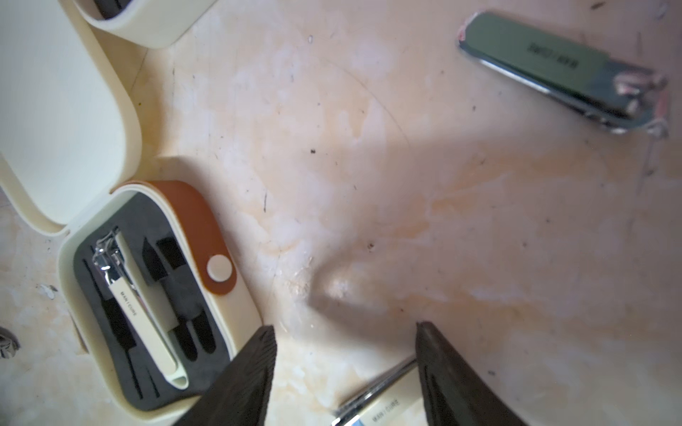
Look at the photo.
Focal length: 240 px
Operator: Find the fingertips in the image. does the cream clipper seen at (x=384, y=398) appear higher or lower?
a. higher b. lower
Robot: b. lower
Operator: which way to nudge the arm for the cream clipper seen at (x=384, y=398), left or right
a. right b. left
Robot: a. right
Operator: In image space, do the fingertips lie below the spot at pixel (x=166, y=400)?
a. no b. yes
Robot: a. no
